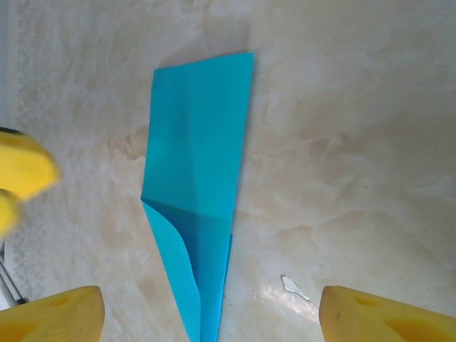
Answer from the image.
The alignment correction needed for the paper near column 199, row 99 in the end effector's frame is 1 cm left and 4 cm up.
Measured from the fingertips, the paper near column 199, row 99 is 13 cm away.
